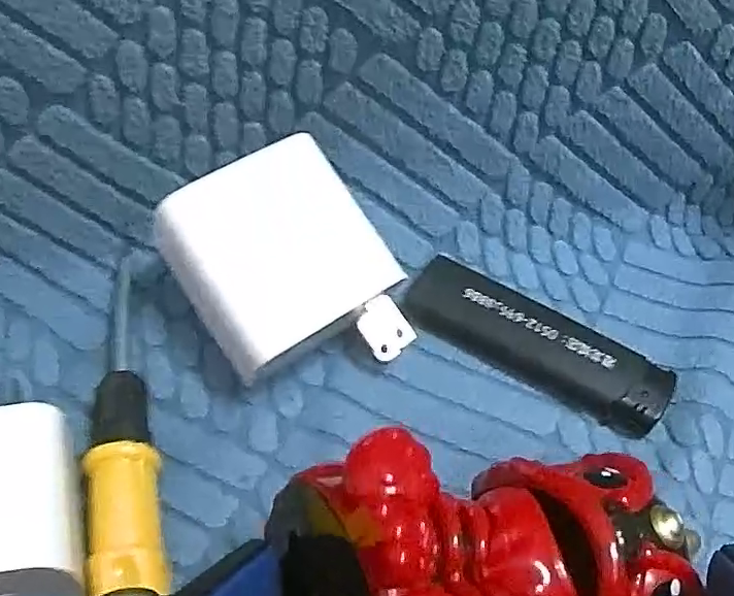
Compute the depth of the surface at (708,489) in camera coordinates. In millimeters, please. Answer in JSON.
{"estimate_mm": 199}
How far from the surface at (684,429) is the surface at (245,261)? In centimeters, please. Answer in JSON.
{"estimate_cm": 13.1}
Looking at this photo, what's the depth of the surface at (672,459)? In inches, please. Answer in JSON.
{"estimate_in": 8.0}
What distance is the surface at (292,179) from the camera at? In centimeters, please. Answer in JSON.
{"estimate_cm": 20.4}
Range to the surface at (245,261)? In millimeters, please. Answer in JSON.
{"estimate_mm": 194}
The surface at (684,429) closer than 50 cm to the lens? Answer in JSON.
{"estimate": true}
